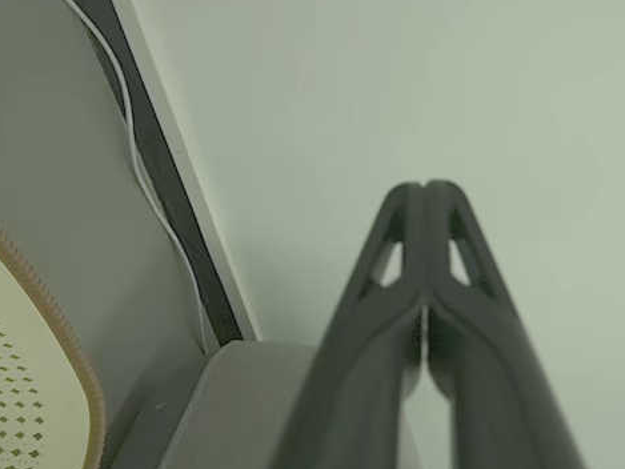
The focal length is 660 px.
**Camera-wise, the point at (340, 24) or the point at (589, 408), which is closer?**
point at (340, 24)

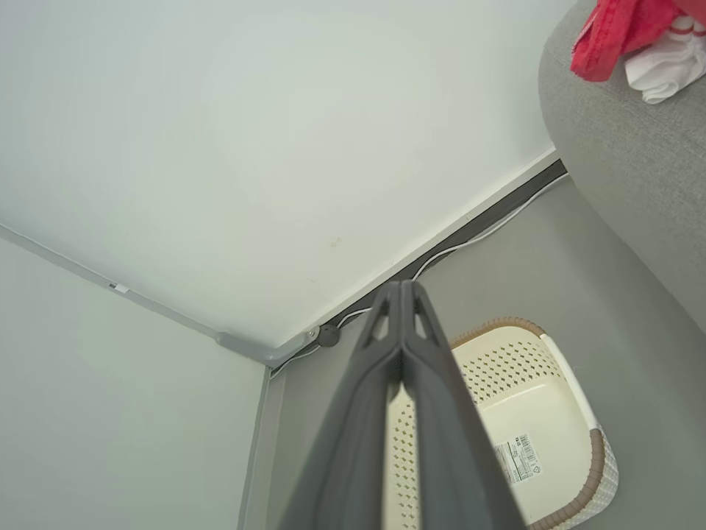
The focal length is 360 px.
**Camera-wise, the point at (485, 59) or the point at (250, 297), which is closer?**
point at (485, 59)

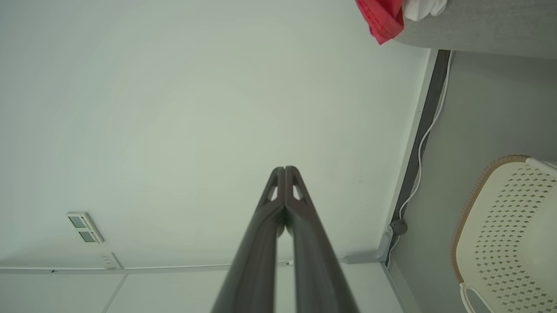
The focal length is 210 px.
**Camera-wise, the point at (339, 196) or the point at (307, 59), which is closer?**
point at (307, 59)

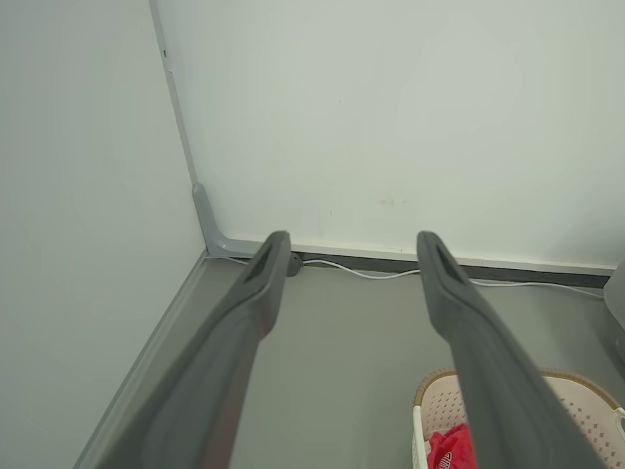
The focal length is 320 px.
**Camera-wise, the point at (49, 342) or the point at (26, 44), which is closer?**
point at (26, 44)

